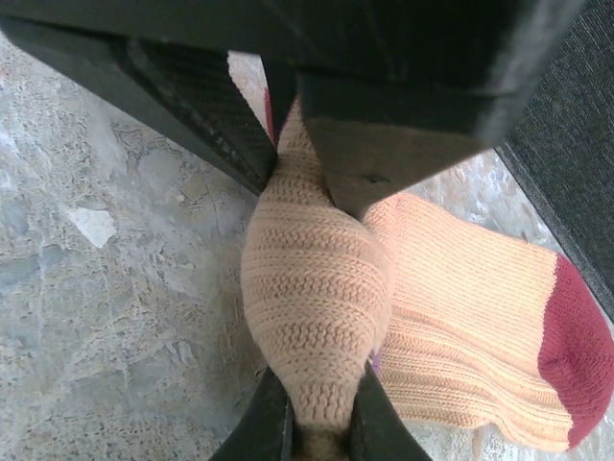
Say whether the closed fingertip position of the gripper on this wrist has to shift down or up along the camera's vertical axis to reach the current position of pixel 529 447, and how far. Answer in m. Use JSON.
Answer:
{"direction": "down", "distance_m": 0.043}

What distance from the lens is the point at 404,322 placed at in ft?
0.39

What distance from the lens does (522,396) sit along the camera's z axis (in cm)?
13.2

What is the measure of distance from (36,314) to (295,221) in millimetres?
62

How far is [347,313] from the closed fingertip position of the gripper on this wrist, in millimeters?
29

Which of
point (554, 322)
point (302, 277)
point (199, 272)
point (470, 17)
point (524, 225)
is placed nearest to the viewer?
point (470, 17)

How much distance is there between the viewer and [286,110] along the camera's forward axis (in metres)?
0.10

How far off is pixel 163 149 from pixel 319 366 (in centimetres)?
7.8

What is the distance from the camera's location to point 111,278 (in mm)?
93

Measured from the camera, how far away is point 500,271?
151mm

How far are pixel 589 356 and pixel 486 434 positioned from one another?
0.05 metres

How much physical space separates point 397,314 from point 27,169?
10.9 centimetres

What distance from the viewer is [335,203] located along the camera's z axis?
79 mm

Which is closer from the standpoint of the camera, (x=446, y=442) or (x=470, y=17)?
(x=470, y=17)

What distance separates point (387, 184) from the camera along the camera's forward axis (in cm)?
5.3

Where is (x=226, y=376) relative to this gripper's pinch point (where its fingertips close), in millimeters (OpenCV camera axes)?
(-24, 4, 4)

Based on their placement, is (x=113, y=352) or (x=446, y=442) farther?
(x=446, y=442)

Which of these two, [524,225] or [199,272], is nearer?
[199,272]

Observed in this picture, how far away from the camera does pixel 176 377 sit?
0.09 m

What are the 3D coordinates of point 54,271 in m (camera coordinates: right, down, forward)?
(-0.060, 0.009, 0.087)

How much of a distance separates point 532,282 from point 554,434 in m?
0.06

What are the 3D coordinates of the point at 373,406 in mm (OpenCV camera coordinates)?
(11, 30, 64)

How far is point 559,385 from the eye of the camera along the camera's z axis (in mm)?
140

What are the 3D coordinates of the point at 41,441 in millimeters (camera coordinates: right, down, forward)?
(-56, 43, 77)

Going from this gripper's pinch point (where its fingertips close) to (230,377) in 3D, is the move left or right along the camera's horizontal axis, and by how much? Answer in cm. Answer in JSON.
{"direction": "left", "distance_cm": 2.3}

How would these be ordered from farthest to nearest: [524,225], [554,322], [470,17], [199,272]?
1. [524,225]
2. [554,322]
3. [199,272]
4. [470,17]

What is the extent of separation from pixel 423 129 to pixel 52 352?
0.09m
